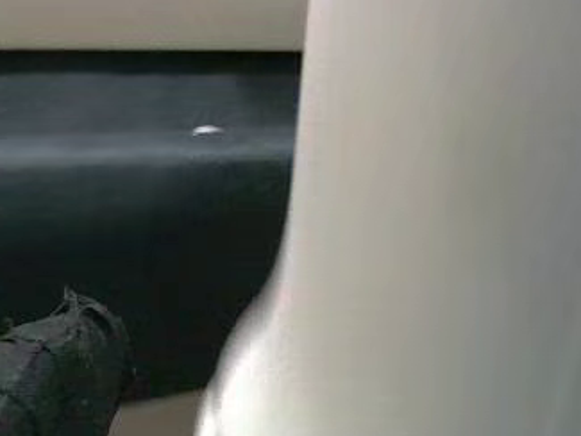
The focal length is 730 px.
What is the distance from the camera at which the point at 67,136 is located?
0.18 meters

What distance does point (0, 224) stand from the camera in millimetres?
164

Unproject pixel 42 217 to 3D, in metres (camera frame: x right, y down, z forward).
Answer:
(-0.057, 0.000, 0.167)

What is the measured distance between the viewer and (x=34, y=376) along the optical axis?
76 millimetres

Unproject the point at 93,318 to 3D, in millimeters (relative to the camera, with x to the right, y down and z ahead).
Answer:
(-27, 14, 98)

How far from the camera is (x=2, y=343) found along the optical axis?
0.279 ft

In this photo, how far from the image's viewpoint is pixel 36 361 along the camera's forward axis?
0.08 meters

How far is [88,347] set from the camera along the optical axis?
0.09 metres

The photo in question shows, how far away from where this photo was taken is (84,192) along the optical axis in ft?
0.56

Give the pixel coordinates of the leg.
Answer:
[560,270]

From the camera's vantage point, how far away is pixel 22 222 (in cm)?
16.5

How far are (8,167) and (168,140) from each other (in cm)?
3.9
